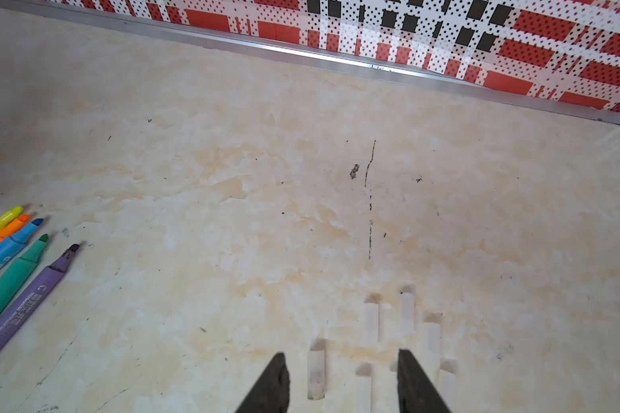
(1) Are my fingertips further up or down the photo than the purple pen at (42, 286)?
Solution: The fingertips are further down in the photo.
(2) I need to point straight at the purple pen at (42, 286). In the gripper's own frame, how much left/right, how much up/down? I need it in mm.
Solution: The gripper should go 290 mm left and 80 mm down.
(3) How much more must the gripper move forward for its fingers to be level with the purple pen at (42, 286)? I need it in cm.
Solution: That'd be 13.7 cm.
